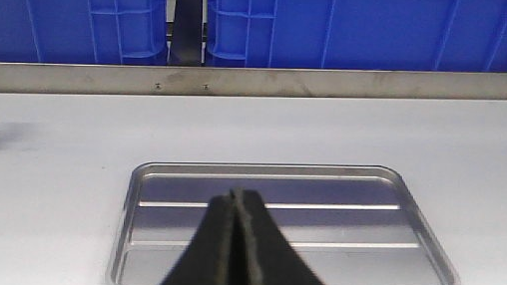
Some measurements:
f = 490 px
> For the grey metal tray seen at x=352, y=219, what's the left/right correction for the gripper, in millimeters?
right by 97 mm
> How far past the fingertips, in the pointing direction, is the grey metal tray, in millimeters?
~241 mm
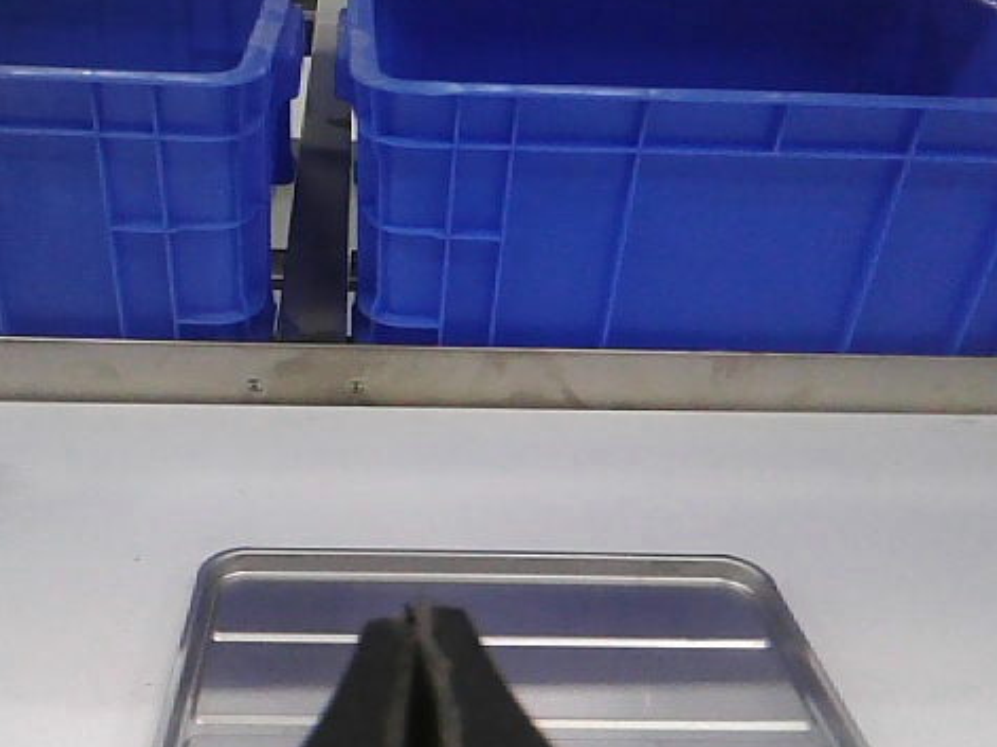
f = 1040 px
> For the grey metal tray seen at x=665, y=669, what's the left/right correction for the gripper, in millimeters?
right by 97 mm
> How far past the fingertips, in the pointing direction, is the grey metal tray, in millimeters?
~240 mm
